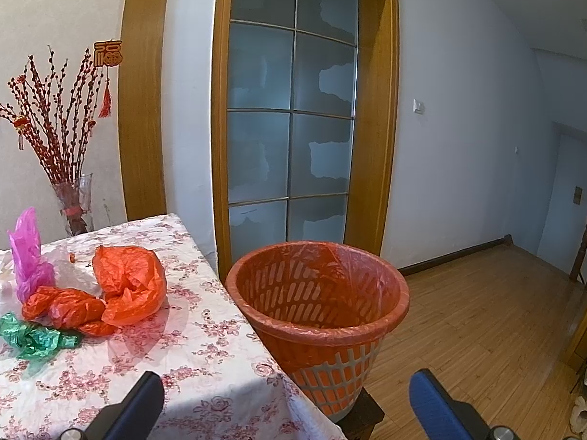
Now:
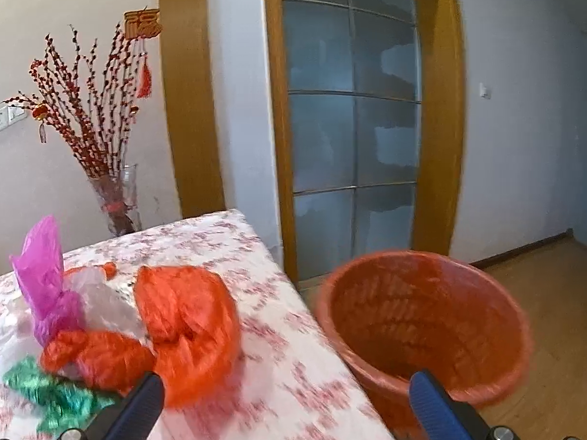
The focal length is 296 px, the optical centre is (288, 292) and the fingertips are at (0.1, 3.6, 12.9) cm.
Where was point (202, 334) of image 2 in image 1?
[140, 286]
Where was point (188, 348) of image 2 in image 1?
[129, 293]
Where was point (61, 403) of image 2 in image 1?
[34, 344]
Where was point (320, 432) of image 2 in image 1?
[217, 348]
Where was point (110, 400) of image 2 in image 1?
[73, 337]
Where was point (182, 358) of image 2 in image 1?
[125, 299]
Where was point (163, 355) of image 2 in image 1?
[112, 302]
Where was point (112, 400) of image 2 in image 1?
[75, 337]
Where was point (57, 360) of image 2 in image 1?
[37, 305]
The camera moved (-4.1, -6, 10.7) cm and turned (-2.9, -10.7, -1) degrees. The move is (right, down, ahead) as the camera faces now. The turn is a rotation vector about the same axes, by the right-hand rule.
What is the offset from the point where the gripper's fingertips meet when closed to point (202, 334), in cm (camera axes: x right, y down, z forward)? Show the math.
Same point in image 1: (140, 286)
Lens distortion: large, but it mostly cancels out here
Corrected for the turn = (140, 286) rotated by (2.9, 10.7, 1) degrees = (204, 270)
Disparity in y = 270 - 334 = -64 px
Pixels from centre = 270 - 292 = -22 px
Depth = (focal length · move down - pixels from centre · move ahead) / disparity = (296 · (-6) - (-22) · 10.7) / (-64) = (-1776 - (-235.4)) / (-64) = -1540.6 / (-64) = 24.1 cm
Right of the camera ≈ -7.2 cm
Down from the camera ≈ 3.6 cm
Offset = (right, down, depth) - fingertips = (-7.2, 3.6, 24.1) - (0.1, 3.6, 12.9) = (-7.3, 0.0, 11.2) cm
Would the fingertips close on that exact spot? no
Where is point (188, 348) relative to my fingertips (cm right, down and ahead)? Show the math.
Same point in image 1: (129, 293)
Lens distortion: large, but it mostly cancels out here
Corrected for the turn = (129, 293) rotated by (2.9, 10.7, 1) degrees = (194, 276)
Disparity in y = 276 - 348 = -72 px
Pixels from centre = 276 - 292 = -16 px
Depth = (focal length · move down - pixels from centre · move ahead) / disparity = (296 · (-6) - (-16) · 10.7) / (-72) = (-1776 - (-171.2)) / (-72) = -1604.8 / (-72) = 22.3 cm
Right of the camera ≈ -8.0 cm
Down from the camera ≈ 4.5 cm
Offset = (right, down, depth) - fingertips = (-8.0, 4.5, 22.3) - (0.1, 3.6, 12.9) = (-8.1, 0.9, 9.4) cm
Would the fingertips close on that exact spot? no
